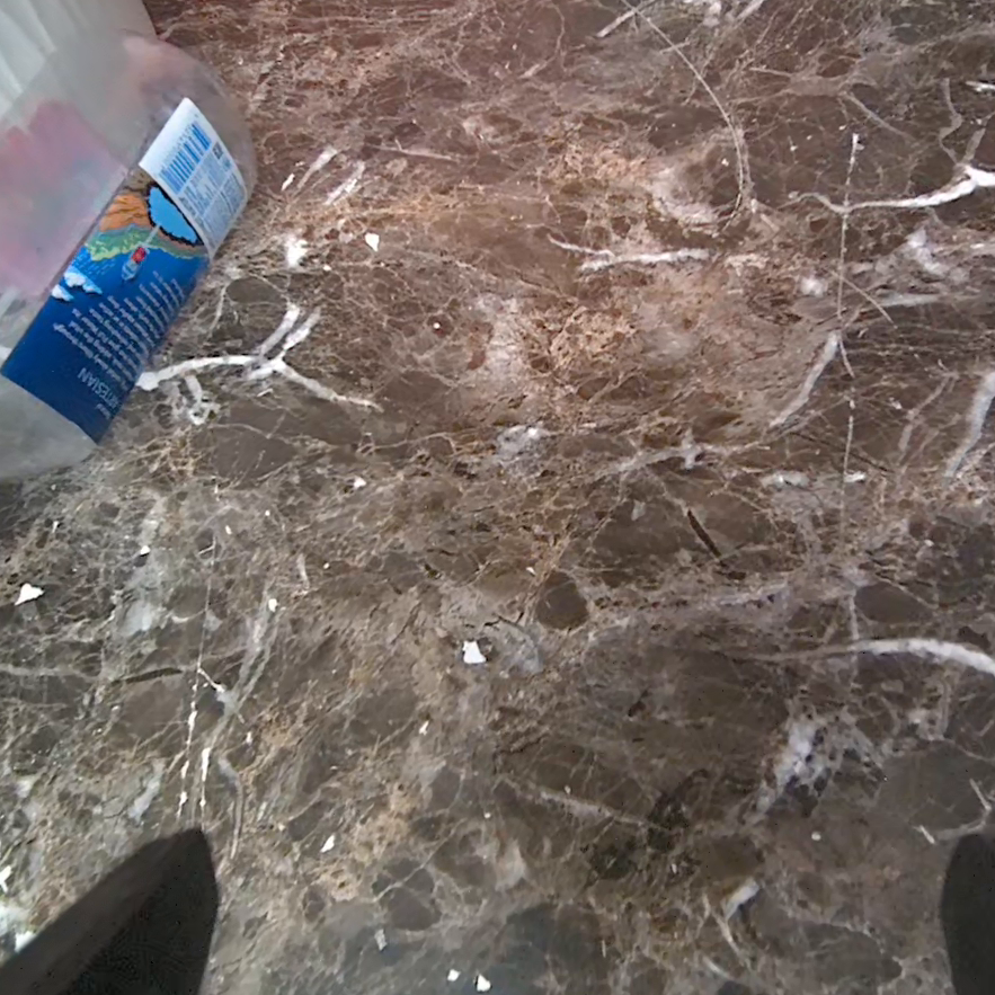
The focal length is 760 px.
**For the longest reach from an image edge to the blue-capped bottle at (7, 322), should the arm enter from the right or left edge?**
right

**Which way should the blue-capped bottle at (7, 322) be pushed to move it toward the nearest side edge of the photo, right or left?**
left

